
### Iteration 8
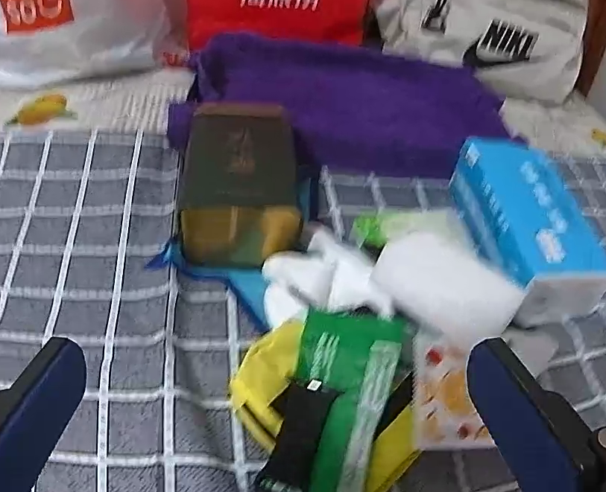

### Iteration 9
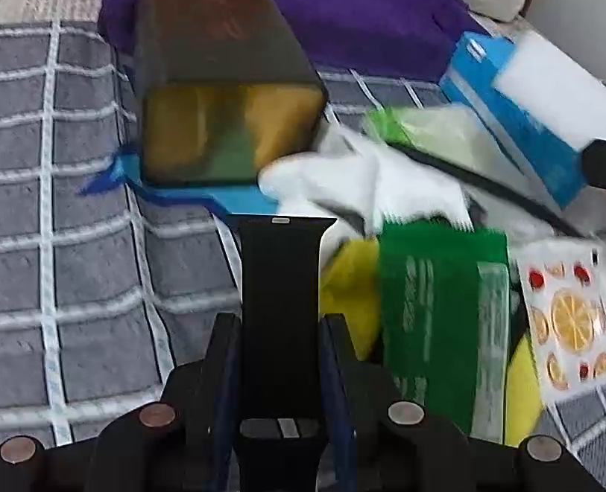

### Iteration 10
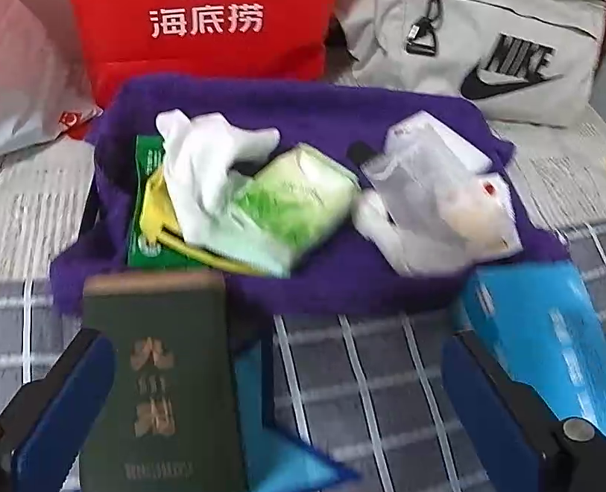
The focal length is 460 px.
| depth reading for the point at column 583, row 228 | 37.0 cm. |
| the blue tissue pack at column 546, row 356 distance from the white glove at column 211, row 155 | 24.5 cm. |
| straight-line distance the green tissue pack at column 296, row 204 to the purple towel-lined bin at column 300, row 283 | 5.1 cm. |
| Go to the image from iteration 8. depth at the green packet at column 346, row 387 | 23.6 cm. |
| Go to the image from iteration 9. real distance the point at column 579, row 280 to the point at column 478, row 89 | 17.5 cm. |
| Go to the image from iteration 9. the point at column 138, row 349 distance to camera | 15.1 cm. |
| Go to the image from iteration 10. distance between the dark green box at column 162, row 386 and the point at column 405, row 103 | 33.2 cm. |
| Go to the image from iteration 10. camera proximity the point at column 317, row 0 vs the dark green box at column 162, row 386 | The dark green box at column 162, row 386. |
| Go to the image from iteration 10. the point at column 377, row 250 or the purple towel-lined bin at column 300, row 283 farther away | The point at column 377, row 250. |
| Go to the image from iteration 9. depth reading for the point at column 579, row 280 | 18.4 cm. |
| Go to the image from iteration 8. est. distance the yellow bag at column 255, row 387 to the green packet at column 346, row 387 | 4.9 cm. |
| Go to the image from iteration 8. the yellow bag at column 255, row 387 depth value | 24.0 cm. |
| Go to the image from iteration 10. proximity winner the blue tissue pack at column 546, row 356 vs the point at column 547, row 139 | The blue tissue pack at column 546, row 356. |
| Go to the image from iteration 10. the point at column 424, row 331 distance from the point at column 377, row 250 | 7.0 cm. |
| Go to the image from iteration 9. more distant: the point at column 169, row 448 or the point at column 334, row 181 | The point at column 334, row 181. |
